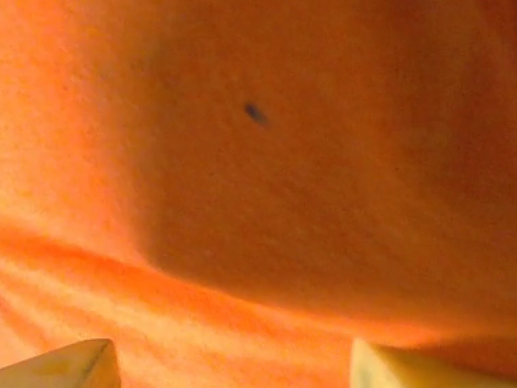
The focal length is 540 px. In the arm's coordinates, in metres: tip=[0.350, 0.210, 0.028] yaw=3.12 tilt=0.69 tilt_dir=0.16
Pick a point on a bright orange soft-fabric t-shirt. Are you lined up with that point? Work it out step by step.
Bright orange soft-fabric t-shirt: at (244, 101)
Spot straight below the gripper: (272, 326)
Gap right in the image ≈ -0.006 m
Gap up in the image ≈ 0.044 m
Image right, in the arm's axes = (cos(yaw), sin(yaw)) = (cos(3.12), sin(3.12)) = (-1.000, 0.022)
Image up, in the arm's axes = (-sin(yaw), cos(yaw)) = (-0.022, -1.000)
Move = gap right × image right + gap up × image up = -0.006 × (-1.000, 0.022) + 0.044 × (-0.022, -1.000) = (0.005, -0.044) m
Target = tip + move = (0.350, 0.210) + (0.005, -0.044) = (0.355, 0.166) m
Length of the move = √(0.005² + (-0.044)²) = 0.044 m
Lined up (within 0.02 m)? 0.044 ≥ 0.02, so no
